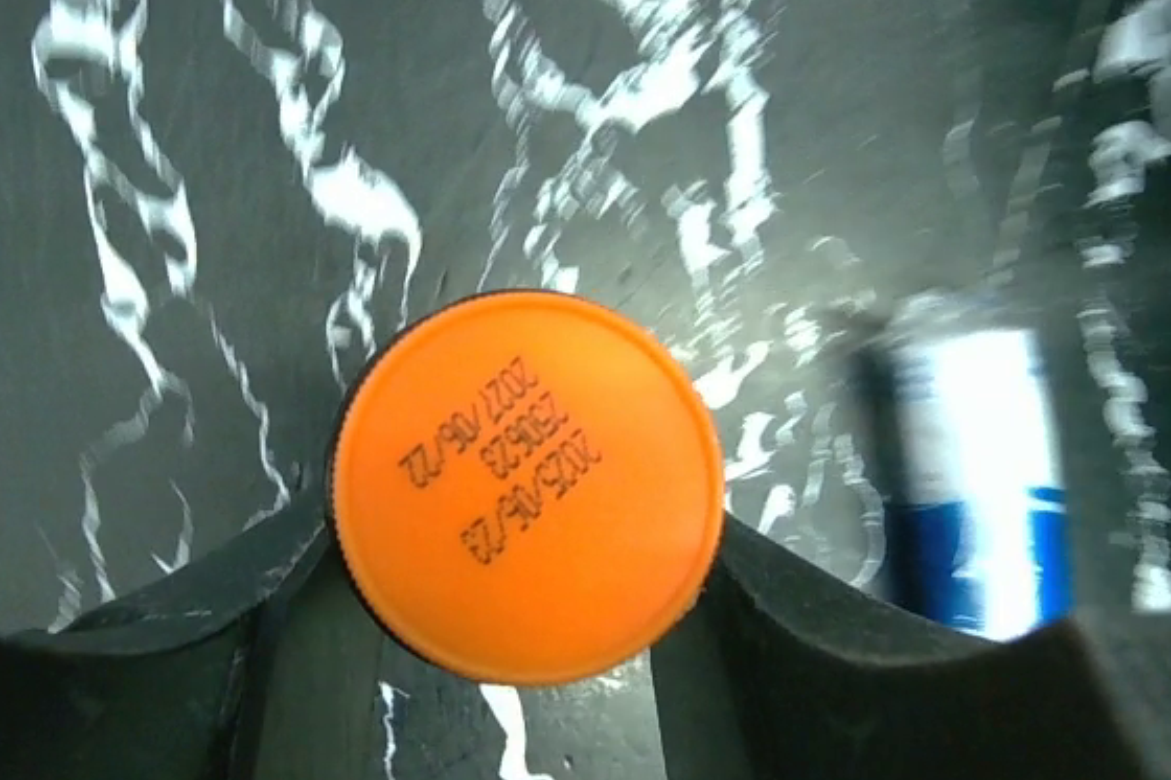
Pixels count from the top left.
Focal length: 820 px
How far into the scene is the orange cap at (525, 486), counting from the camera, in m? Roughly 0.081 m
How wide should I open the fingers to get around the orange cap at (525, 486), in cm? Roughly 4.0 cm
